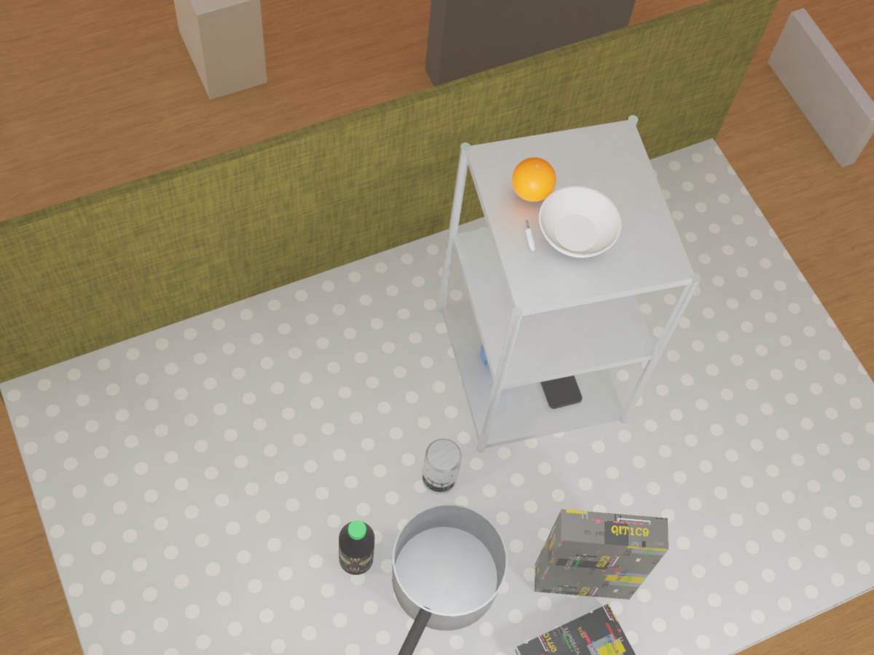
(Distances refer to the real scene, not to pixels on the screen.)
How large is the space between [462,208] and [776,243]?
0.680 meters

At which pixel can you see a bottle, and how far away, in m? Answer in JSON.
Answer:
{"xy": [356, 547], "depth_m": 2.084}

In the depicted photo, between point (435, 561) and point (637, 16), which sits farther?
point (637, 16)

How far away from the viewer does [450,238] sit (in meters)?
2.210

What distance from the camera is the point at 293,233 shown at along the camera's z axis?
7.584 ft

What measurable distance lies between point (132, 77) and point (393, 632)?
80.85 inches

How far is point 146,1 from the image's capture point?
3685mm

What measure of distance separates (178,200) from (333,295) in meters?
0.482

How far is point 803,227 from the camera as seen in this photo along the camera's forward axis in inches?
136.42

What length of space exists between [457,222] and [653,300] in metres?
0.551

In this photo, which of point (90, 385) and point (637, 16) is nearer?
point (90, 385)

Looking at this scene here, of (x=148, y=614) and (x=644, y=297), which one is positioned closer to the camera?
(x=148, y=614)

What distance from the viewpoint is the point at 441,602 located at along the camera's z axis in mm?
2182

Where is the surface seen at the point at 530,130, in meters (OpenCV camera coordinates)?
(0.181, -0.381, 2.357)

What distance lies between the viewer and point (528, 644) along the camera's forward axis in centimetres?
213.4

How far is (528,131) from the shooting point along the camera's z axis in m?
2.356

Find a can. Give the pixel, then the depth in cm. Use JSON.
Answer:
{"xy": [441, 466], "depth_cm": 217.7}

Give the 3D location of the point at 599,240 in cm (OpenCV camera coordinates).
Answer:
(25.3, -13.6, 190.1)

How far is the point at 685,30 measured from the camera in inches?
89.95
